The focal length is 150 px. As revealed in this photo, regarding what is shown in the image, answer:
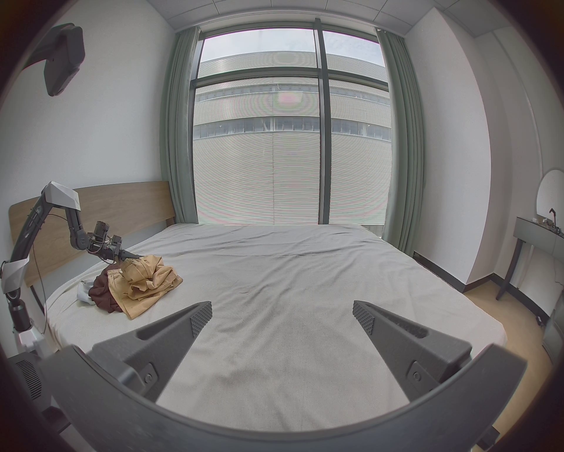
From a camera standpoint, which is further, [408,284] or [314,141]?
[314,141]

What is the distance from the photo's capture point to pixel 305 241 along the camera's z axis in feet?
3.38

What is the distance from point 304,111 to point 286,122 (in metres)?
0.23

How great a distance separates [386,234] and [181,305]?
5.821ft

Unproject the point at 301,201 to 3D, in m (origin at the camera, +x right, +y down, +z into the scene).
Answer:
(0.208, -0.264, 1.592)

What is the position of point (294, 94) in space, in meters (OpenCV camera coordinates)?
(0.134, -1.398, 1.299)

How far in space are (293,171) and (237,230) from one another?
813mm

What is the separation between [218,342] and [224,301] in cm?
16.8

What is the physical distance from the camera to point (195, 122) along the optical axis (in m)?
1.36

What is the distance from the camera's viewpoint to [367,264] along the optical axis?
0.71 metres

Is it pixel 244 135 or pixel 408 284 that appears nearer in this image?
pixel 408 284

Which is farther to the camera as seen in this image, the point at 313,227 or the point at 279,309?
the point at 313,227

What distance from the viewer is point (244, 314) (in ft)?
1.43

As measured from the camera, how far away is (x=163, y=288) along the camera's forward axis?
1.557 ft

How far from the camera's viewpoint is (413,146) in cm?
114.5

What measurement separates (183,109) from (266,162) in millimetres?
1057

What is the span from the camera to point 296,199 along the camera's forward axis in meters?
1.59

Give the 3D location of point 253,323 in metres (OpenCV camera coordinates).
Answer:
(-0.083, 0.287, 0.398)

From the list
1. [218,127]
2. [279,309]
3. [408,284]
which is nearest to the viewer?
[279,309]

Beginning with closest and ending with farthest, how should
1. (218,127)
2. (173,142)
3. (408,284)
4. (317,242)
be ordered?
(408,284) → (317,242) → (173,142) → (218,127)

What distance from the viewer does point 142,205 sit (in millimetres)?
1020

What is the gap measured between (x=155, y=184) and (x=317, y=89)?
76.12 inches

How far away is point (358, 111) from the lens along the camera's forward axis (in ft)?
4.10
